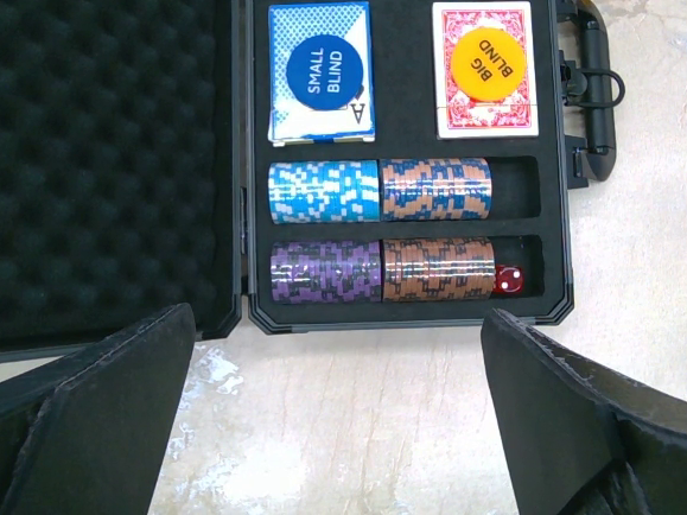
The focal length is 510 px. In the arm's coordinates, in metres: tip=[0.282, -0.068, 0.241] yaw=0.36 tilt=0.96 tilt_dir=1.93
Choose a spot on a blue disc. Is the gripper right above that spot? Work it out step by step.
Blue disc: pixel (325, 63)
Spot straight below the gripper: (346, 304)
Gap right in the picture ≈ -0.014 m
Gap up in the picture ≈ 0.152 m
Picture right, in the arm's axes = (cos(yaw), sin(yaw)) = (cos(0.36), sin(0.36)) = (0.936, 0.352)
Picture up, in the arm's axes = (-sin(yaw), cos(yaw)) = (-0.352, 0.936)
Move = gap right × picture right + gap up × picture up = -0.014 × (0.936, 0.352) + 0.152 × (-0.352, 0.936) = (-0.067, 0.137) m
Goal = tip + move = (0.282, -0.068) + (-0.067, 0.137) = (0.215, 0.069) m
Length of the move = √((-0.067)² + 0.137²) = 0.153 m
Lined up (within 0.02 m)? 0.153 ≥ 0.02, so no
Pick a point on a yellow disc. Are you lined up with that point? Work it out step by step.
Yellow disc: pixel (487, 58)
Spot straight below the gripper: (346, 304)
Gap right in the picture ≈ 0.089 m
Gap up in the picture ≈ 0.158 m
Picture right, in the arm's axes = (cos(yaw), sin(yaw)) = (cos(0.36), sin(0.36)) = (0.936, 0.352)
Picture up, in the arm's axes = (-sin(yaw), cos(yaw)) = (-0.352, 0.936)
Move = gap right × picture right + gap up × picture up = 0.089 × (0.936, 0.352) + 0.158 × (-0.352, 0.936) = (0.028, 0.179) m
Goal = tip + move = (0.282, -0.068) + (0.028, 0.179) = (0.310, 0.111) m
Length of the move = √(0.028² + 0.179²) = 0.181 m
Lined up (within 0.02 m)? 0.181 ≥ 0.02, so no
